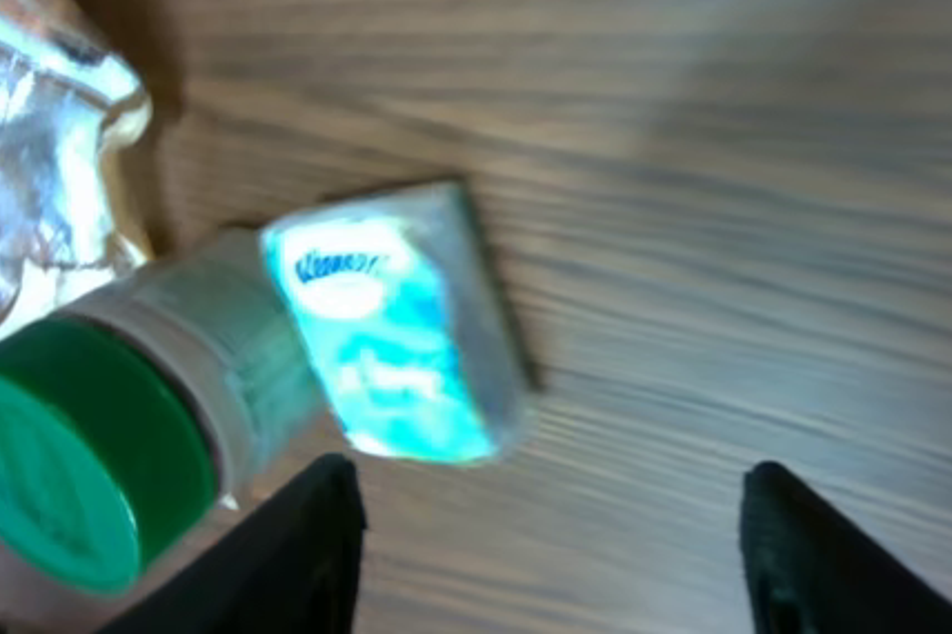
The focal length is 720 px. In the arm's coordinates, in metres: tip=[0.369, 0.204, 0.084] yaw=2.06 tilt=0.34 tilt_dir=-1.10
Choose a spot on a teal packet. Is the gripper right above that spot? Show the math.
Teal packet: at (379, 270)
Going straight down, the gripper lands at: (696, 227)
Error right in the picture ≈ -0.073 m
Error up in the picture ≈ -0.011 m
Picture right, in the arm's axes = (cos(yaw), sin(yaw)) = (cos(2.06), sin(2.06)) = (-0.470, 0.883)
Picture up, in the arm's axes = (-sin(yaw), cos(yaw)) = (-0.883, -0.470)
Move = error right × picture right + error up × picture up = -0.073 × (-0.470, 0.883) + (-0.011) × (-0.883, -0.470) = (0.044, -0.059) m
Goal = tip + move = (0.369, 0.204) + (0.044, -0.059) = (0.413, 0.145) m
Length of the move = √(0.044² + (-0.059)²) = 0.074 m
Lined up (within 0.02 m)? 0.074 ≥ 0.02, so no
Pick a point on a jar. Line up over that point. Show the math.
Jar: at (125, 410)
Going straight down, the gripper lands at: (696, 227)
Error right in the picture ≈ -0.113 m
Error up in the picture ≈ -0.033 m
Picture right, in the arm's axes = (cos(yaw), sin(yaw)) = (cos(2.06), sin(2.06)) = (-0.470, 0.883)
Picture up, in the arm's axes = (-sin(yaw), cos(yaw)) = (-0.883, -0.470)
Move = error right × picture right + error up × picture up = -0.113 × (-0.470, 0.883) + (-0.033) × (-0.883, -0.470) = (0.082, -0.084) m
Goal = tip + move = (0.369, 0.204) + (0.082, -0.084) = (0.451, 0.120) m
Length of the move = √(0.082² + (-0.084)²) = 0.117 m
Lined up already (within 0.02 m)? 0.117 ≥ 0.02, so no
